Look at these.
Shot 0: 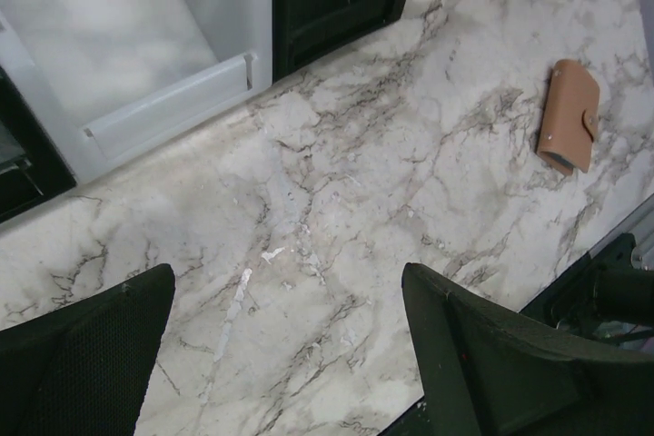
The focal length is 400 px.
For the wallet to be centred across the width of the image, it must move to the left.
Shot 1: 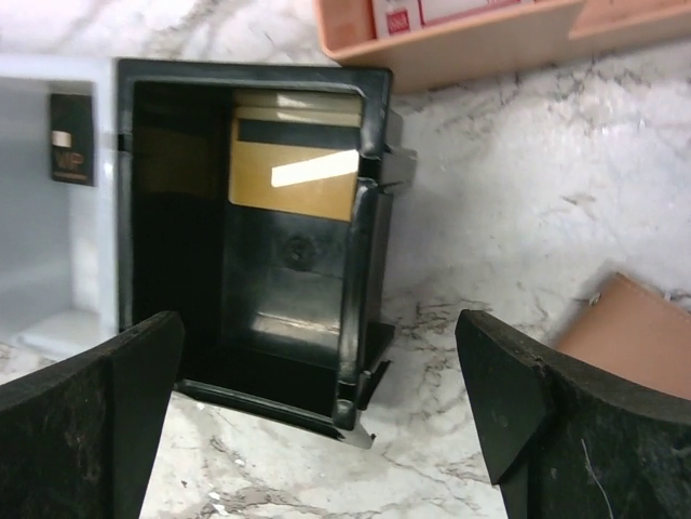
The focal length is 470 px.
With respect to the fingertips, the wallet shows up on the right side of the frame.
